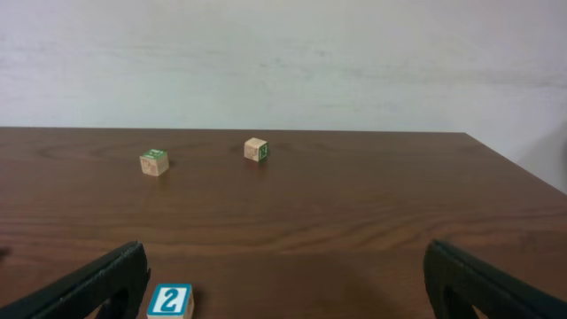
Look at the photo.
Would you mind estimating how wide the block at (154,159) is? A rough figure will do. 0.04 meters
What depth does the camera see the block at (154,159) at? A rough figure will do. 0.43 meters
